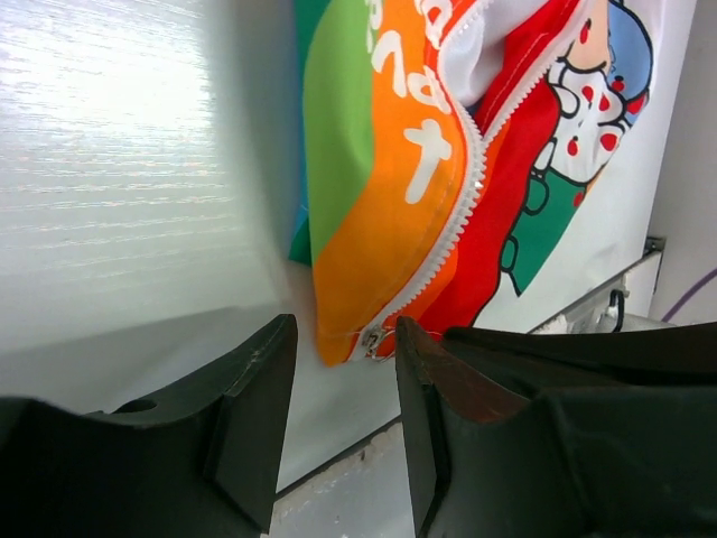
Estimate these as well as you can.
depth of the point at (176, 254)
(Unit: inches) Estimated at 5.3 in.
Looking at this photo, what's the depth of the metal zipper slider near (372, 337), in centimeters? 20.3 cm.
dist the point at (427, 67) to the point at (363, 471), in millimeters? My estimate is 200 mm.
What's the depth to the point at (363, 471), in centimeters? About 23.3 cm.
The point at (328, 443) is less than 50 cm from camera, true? yes
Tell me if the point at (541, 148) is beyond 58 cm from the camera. no
